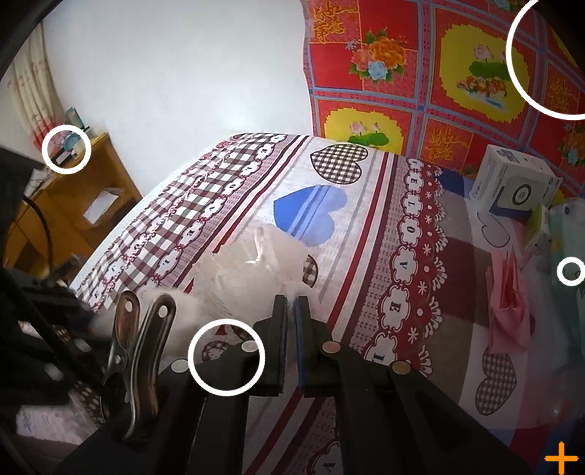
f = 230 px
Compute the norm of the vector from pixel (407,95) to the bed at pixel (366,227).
about 17.6 centimeters
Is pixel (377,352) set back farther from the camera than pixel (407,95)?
nope
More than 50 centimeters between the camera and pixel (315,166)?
nope
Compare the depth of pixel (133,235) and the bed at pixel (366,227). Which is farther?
pixel (133,235)
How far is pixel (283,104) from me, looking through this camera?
about 29.6 centimeters
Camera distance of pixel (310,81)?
about 24.3 centimeters
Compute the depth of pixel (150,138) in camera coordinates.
about 53.9 centimeters
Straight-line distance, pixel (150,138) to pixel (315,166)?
about 59.2 centimeters
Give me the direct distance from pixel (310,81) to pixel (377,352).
about 31.2 centimeters
